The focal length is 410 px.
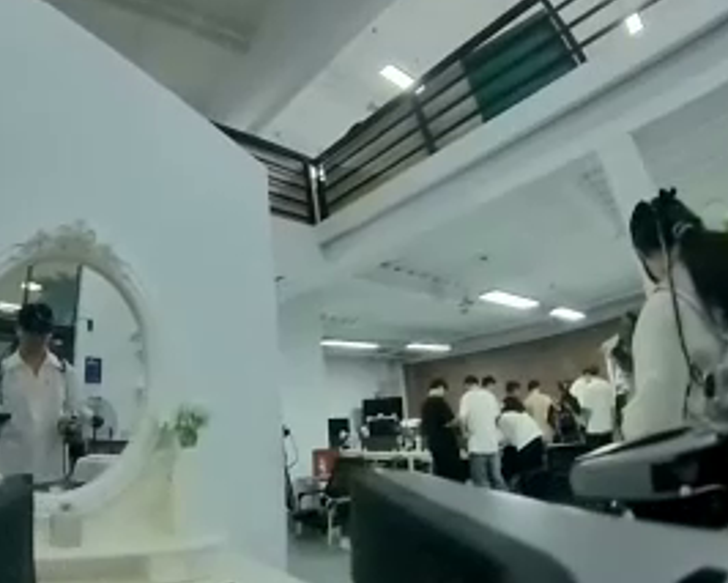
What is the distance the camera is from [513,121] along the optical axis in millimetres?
2906

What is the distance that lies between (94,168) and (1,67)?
18.80 inches

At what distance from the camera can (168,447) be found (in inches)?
36.52

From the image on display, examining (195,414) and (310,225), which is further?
(310,225)

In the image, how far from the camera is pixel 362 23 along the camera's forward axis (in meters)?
4.497

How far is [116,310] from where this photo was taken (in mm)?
959

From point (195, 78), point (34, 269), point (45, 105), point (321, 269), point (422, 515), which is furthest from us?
point (195, 78)

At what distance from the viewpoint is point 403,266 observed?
5.131 metres

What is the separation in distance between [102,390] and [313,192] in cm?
385.3

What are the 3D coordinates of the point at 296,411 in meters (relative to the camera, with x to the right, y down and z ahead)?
(-0.792, 1.539, 5.178)

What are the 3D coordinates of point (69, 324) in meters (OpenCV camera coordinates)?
(-0.729, 0.096, 0.860)

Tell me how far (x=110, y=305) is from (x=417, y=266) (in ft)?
14.597

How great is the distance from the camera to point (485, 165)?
3077 mm

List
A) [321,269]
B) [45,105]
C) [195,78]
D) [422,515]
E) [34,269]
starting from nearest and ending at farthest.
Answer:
[422,515], [34,269], [45,105], [321,269], [195,78]

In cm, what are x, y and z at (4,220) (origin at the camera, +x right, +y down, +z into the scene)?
(-88.2, -17.9, 75.5)

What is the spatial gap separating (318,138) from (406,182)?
10.847 ft

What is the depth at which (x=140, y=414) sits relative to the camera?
0.923m

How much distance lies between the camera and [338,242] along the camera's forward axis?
4.059m

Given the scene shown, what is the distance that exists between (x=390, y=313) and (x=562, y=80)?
3.883 metres

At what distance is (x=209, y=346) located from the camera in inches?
44.83

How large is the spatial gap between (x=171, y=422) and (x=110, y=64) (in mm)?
1252

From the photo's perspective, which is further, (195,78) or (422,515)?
(195,78)

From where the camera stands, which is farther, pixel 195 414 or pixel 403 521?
pixel 195 414
